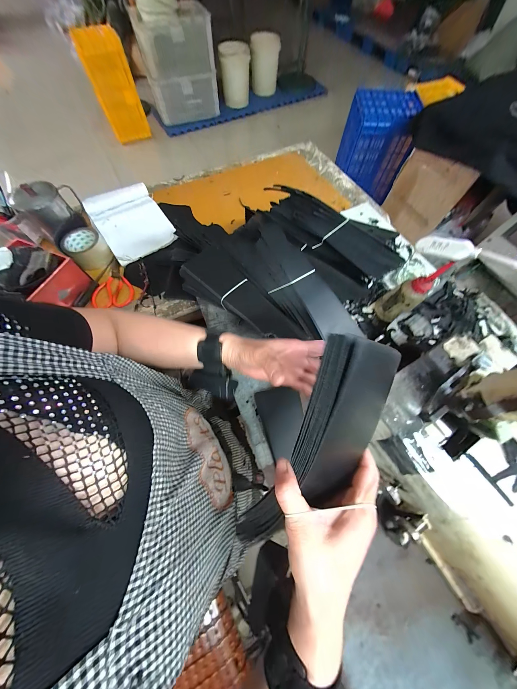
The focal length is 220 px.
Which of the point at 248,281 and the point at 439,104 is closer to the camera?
the point at 248,281

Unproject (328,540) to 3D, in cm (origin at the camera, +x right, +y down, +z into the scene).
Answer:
(5.5, 15.4, 17.3)

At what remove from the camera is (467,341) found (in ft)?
1.170

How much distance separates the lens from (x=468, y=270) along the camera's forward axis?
1472 mm

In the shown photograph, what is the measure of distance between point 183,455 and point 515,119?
5.880 feet

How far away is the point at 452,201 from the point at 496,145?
0.794ft

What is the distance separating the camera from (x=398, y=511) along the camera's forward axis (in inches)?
14.35

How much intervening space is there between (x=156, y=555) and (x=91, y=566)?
3.9cm

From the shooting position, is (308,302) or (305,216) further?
(305,216)

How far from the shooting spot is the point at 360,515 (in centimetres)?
17.8

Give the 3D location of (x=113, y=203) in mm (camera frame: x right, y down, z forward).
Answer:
(-466, -454, 708)

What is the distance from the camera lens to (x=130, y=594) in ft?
0.429

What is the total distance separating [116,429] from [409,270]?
682 millimetres

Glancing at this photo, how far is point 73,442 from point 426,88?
234.6cm

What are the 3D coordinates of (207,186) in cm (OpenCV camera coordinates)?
(-18.4, -57.1, 79.3)

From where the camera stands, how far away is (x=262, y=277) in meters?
0.453

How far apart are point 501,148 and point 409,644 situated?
1.755 m

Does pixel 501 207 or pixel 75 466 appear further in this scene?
pixel 501 207

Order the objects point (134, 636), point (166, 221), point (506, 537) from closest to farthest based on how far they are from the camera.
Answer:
1. point (134, 636)
2. point (506, 537)
3. point (166, 221)

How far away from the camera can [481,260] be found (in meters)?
1.380

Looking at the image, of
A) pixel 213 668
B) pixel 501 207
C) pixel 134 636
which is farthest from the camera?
pixel 501 207

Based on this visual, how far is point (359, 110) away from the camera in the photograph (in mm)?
1380

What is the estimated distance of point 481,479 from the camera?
28.8cm
